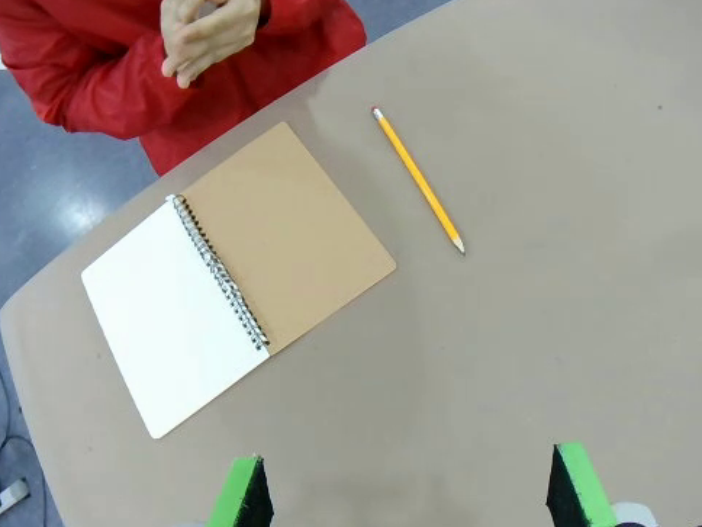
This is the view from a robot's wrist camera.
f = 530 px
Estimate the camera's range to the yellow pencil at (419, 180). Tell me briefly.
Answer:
0.485 metres.
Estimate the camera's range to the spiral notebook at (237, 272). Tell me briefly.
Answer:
0.498 metres.
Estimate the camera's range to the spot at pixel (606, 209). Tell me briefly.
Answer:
0.442 metres.
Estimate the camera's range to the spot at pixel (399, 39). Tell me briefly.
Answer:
0.558 metres.
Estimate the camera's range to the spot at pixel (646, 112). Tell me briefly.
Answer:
0.467 metres.
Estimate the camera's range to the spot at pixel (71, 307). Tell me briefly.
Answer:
0.532 metres.
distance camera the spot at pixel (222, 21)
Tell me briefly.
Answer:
0.403 metres, roughly.
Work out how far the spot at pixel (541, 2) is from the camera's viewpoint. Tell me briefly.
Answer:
Approximately 0.541 metres.
